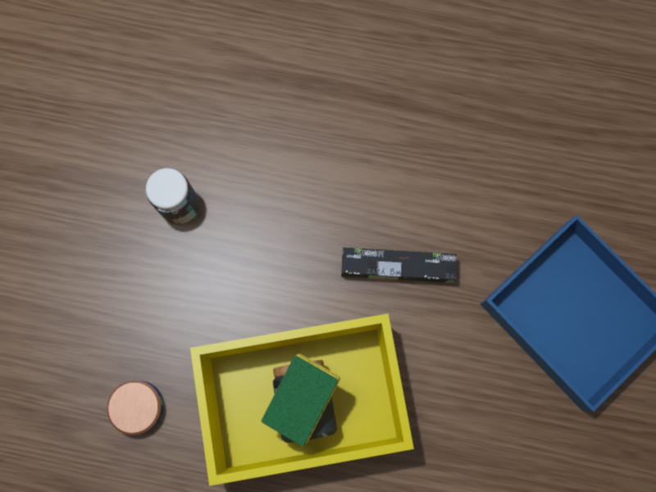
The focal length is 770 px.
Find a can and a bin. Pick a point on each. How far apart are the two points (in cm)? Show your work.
Can: pixel (135, 407), depth ~ 121.3 cm
Bin: pixel (578, 314), depth ~ 127.7 cm
Gap in the image plane ~ 73.2 cm
Depth gap = 127.7 - 121.3 = 6.4 cm
Distance = sqrt(gap in the image plane**2 + depth gap**2) = sqrt(73.2**2 + 6.4**2) = 73.5 cm
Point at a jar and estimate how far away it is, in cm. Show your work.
Pixel: (172, 196)
Edge pixels: (157, 211), (188, 181)
Size in the image = sqrt((188 - 157)**2 + (211 - 181)**2) = 43 px
Physical size ~ 6.9 cm
Depth = focal length * physical size / size in the image = 770 * 6.9 / 43 = 123.6 cm
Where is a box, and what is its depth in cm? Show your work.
Pixel: (398, 265)
Edge pixels: (342, 261), (456, 268)
Size in the image = sqrt((456 - 342)**2 + (268 - 261)**2) = 114 px
Physical size ~ 18.5 cm
Depth = focal length * physical size / size in the image = 770 * 18.5 / 114 = 125.0 cm
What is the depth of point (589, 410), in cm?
120.8
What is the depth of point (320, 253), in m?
1.297
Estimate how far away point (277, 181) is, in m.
1.320
